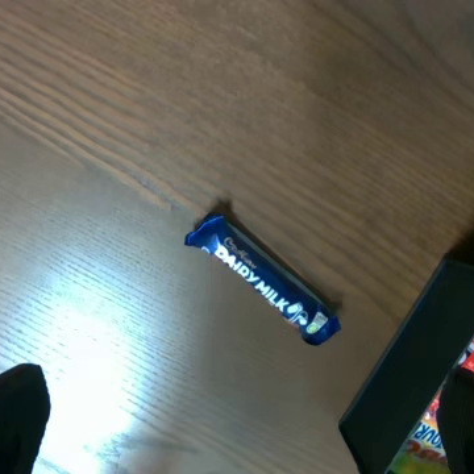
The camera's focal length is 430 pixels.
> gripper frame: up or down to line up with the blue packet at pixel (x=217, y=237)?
down
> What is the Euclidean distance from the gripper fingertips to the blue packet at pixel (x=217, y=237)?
~9.4 inches
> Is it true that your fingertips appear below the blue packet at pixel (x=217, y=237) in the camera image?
yes
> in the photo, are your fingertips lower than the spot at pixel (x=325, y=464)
no
